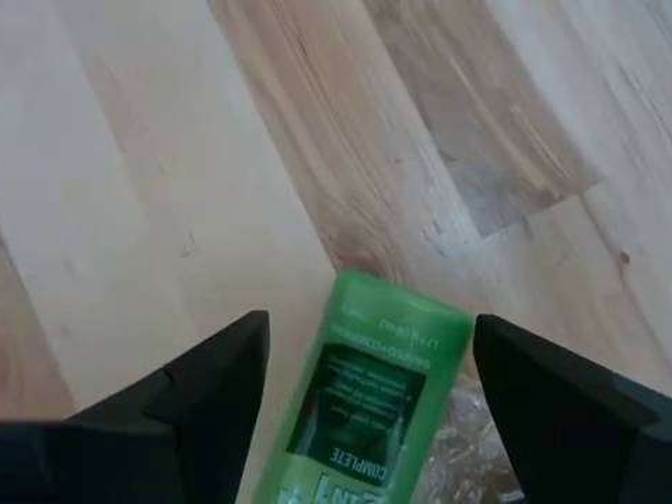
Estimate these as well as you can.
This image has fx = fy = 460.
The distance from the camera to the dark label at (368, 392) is 0.105 metres.
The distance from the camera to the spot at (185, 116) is 0.140 metres.
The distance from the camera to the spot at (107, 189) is 0.139 metres.
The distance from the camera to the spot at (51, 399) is 0.135 metres.
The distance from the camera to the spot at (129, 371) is 0.134 metres.
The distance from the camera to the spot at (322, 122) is 0.139 metres.
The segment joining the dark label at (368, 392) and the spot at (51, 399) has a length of 0.099 metres.
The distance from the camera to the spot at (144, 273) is 0.136 metres.
